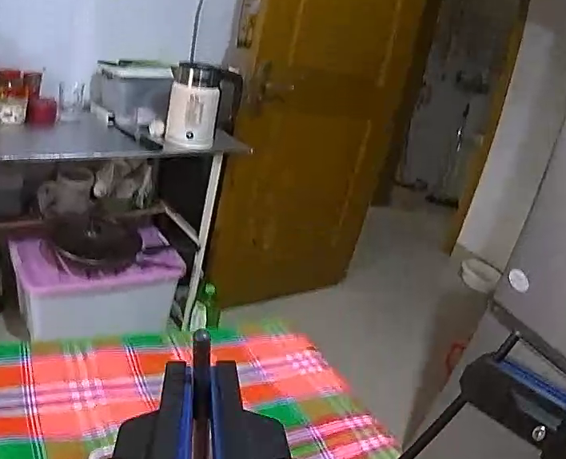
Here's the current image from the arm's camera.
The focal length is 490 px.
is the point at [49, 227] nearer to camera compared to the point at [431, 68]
yes
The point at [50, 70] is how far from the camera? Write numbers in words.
five feet
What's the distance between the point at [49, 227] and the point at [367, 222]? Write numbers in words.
seven feet
